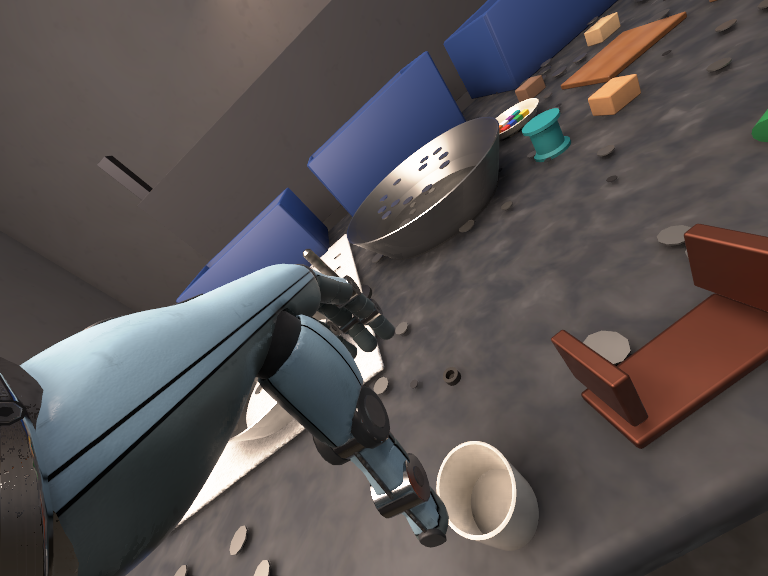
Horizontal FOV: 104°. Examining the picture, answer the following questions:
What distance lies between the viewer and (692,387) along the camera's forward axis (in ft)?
0.676

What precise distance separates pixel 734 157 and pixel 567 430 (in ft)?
1.094

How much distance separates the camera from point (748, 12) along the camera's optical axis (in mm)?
444

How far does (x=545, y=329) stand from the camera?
1.041ft

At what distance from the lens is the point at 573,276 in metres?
0.338

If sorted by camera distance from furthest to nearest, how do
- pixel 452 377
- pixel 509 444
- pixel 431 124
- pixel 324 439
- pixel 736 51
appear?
1. pixel 431 124
2. pixel 736 51
3. pixel 452 377
4. pixel 509 444
5. pixel 324 439

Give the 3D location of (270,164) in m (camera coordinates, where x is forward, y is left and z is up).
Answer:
(1.260, 0.477, 0.519)

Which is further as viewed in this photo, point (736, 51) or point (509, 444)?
point (736, 51)

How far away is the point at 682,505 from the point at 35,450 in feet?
0.958

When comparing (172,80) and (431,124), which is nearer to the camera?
(431,124)

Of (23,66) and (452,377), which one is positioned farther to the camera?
(23,66)

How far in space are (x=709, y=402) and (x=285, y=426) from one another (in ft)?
1.623

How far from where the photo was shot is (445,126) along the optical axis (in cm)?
91.4

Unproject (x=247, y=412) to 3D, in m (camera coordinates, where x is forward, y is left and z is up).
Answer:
(0.601, 0.274, -0.250)

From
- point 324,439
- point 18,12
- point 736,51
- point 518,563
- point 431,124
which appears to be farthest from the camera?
point 18,12

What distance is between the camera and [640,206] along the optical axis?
0.342m

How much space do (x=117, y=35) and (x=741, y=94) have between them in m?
2.413

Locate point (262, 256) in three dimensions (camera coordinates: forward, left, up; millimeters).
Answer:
(957, 388, 101)

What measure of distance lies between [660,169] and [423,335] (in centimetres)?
35.3

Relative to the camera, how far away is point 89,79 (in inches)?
63.15

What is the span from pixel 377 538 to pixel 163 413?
1.050 feet

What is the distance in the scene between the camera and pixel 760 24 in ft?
1.350

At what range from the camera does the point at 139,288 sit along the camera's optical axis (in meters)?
2.147
